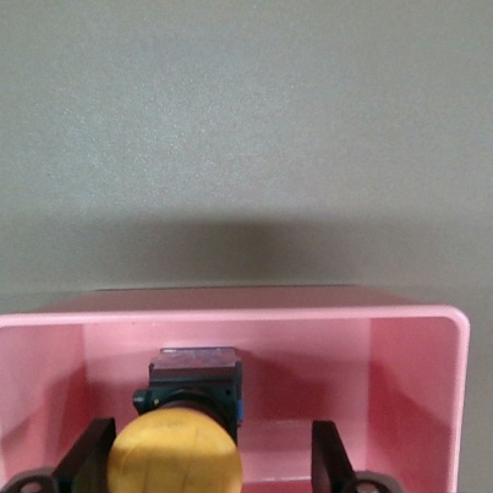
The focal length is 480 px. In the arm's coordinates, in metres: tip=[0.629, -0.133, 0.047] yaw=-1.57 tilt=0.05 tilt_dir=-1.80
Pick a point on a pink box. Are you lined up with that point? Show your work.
Pink box: at (409, 393)
Going straight down, the gripper lands at: (216, 443)
Offset right in the picture ≈ 0.073 m
Offset up in the picture ≈ 0.011 m
Picture right, in the arm's axes = (cos(yaw), sin(yaw)) = (cos(-1.57), sin(-1.57)) = (0.001, -1.000)
Picture up, in the arm's axes = (-sin(yaw), cos(yaw)) = (1.000, 0.001)
Move = offset right · picture right + offset up · picture up = 0.073 · (0.001, -1.000) + 0.011 · (1.000, 0.001) = (0.011, -0.073) m
Goal = tip + move = (0.629, -0.133) + (0.011, -0.073) = (0.640, -0.206) m
Distance to move = √(0.011² + (-0.073)²) = 0.074 m
Lined up (within 0.02 m)? 0.074 ≥ 0.02, so no
